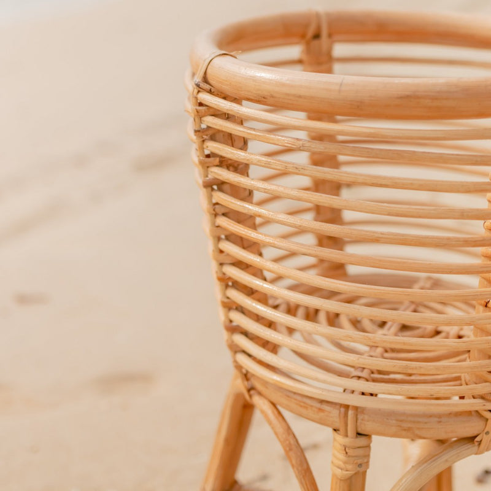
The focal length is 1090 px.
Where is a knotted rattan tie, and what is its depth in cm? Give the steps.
Position in the image: (318, 45)
Edge pixels: (317, 71), (319, 11)
Size in pixels = √((319 - 317)² + (71 - 11)²) = 60 px
Actual size ≈ 4.9 cm
Depth = focal length × actual size / size in pixels = 1090 × 4.9 / 60 = 89.0 cm
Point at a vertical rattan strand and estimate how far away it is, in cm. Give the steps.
Position in the image: (323, 65)
Edge pixels: (316, 11), (331, 275)
Size in pixels = √((331 - 316)² + (275 - 11)²) = 264 px
Actual size ≈ 21.5 cm
Depth = focal length × actual size / size in pixels = 1090 × 21.5 / 264 = 88.8 cm
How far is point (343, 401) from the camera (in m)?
0.70
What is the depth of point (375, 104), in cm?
63.0
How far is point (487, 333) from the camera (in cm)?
68.5
